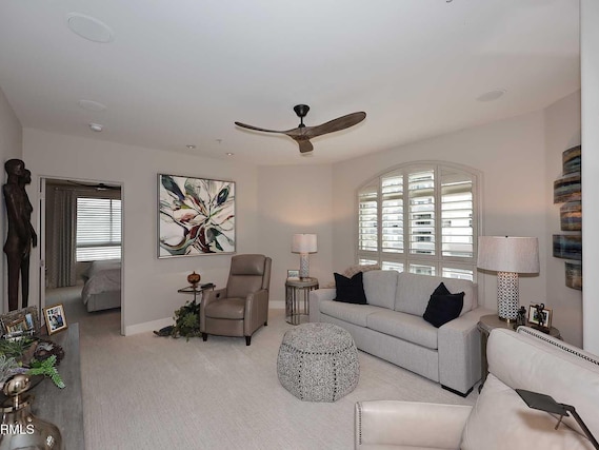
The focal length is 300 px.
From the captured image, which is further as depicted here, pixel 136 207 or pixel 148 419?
pixel 136 207

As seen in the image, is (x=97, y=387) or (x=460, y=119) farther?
(x=460, y=119)

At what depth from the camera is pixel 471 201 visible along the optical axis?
3683 millimetres

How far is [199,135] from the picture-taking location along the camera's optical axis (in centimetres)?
380

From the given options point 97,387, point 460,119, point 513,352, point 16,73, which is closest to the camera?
point 513,352

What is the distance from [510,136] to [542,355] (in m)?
2.98

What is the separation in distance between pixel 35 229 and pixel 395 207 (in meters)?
4.72

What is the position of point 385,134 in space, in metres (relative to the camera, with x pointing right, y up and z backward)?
(1.10, 1.16, -3.85)

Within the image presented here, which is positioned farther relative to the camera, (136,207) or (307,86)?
(136,207)

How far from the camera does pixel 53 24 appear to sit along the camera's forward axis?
1.74 m

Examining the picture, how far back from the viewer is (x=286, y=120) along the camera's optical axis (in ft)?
10.7

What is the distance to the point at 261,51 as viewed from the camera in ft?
6.59

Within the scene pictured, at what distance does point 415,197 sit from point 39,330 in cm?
435

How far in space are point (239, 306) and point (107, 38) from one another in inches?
119

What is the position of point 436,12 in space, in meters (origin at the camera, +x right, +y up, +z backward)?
(0.76, 1.18, -1.67)

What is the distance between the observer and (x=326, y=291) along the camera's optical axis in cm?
426

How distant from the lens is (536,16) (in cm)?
173

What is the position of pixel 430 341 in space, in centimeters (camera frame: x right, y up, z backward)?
(125, -112, -290)

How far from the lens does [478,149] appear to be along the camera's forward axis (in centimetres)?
362

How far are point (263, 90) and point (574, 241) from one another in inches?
117

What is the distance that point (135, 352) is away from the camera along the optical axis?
3.58 m

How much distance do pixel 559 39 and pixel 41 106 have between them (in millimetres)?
4281

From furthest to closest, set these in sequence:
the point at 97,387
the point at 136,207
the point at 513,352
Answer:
the point at 136,207 > the point at 97,387 > the point at 513,352
